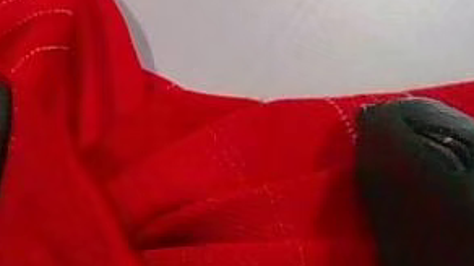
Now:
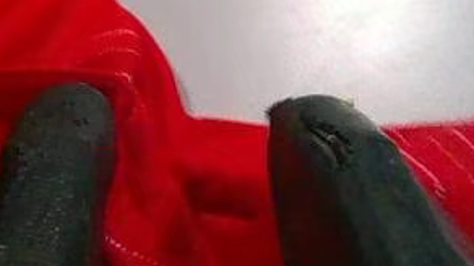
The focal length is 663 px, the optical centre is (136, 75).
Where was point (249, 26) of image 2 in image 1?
out of view
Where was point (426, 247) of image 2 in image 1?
on the gripper
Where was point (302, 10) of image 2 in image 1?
out of view
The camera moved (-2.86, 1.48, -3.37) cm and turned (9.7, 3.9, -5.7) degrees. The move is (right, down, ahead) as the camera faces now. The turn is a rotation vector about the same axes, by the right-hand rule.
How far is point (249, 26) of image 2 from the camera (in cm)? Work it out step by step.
In image 1: out of view, so can't triangulate
Estimated depth ≈ 18.6 cm
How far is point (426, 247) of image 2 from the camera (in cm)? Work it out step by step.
In image 1: it moves with the camera, so can't triangulate
Estimated depth ≈ 6.2 cm
